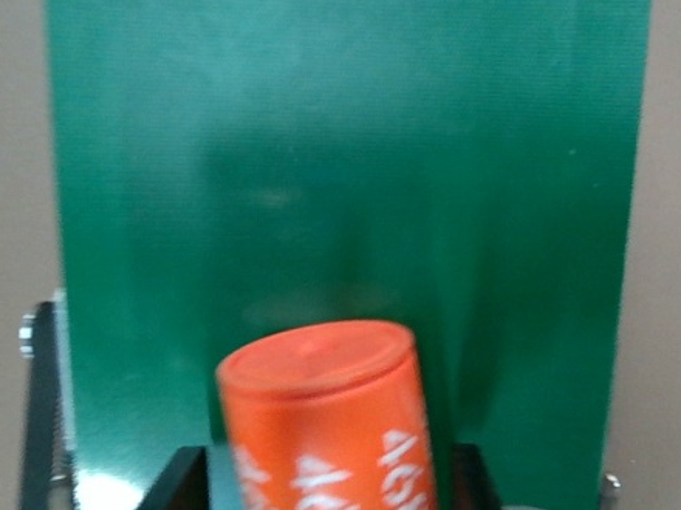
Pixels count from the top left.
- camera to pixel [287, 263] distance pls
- Somewhere near 15.6 cm.
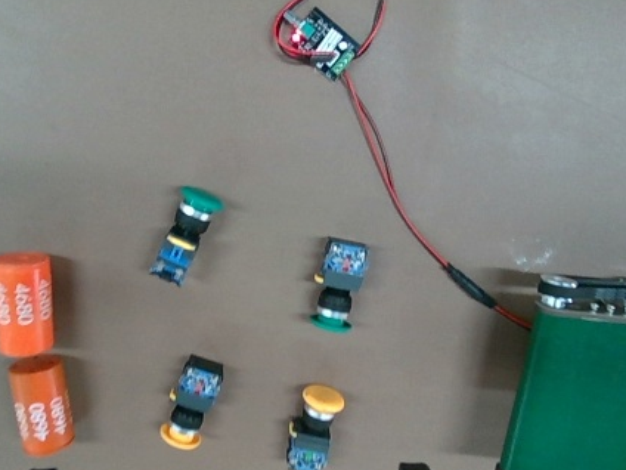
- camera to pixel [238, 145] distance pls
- Somewhere near 48.5 cm.
